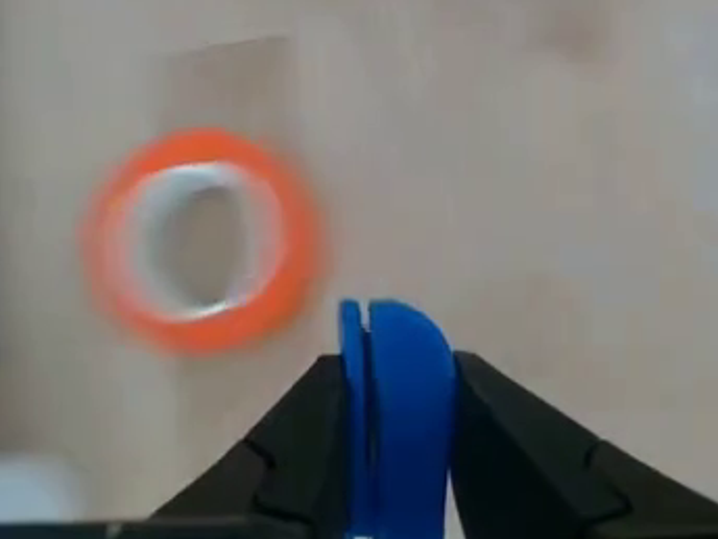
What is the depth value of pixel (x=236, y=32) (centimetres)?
20.8 cm, roughly.
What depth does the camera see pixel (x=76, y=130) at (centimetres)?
It's roughly 21.2 cm from the lens.
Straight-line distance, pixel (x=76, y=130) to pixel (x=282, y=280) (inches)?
They're about 3.6 in apart.
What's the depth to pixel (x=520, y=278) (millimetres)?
About 194 mm from the camera.
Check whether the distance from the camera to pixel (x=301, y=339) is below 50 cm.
Yes
